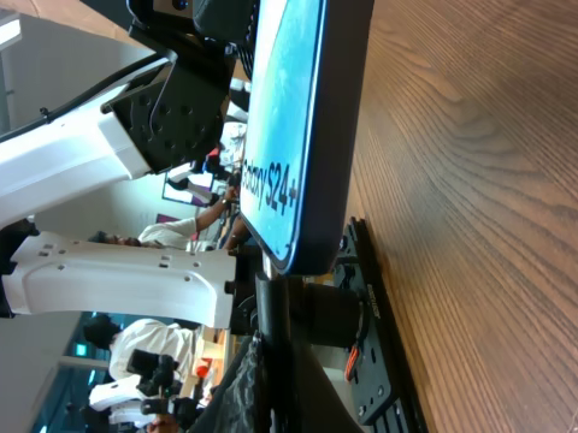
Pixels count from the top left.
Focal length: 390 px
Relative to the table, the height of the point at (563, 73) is 0 millimeters.
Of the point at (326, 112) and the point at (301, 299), the point at (301, 299) is lower.
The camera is 221 millimeters above the table.
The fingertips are 191 millimeters off the table.
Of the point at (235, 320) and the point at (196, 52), the point at (235, 320) is lower.
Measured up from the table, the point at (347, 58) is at 205 millimeters.
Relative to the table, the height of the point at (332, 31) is 208 millimeters.
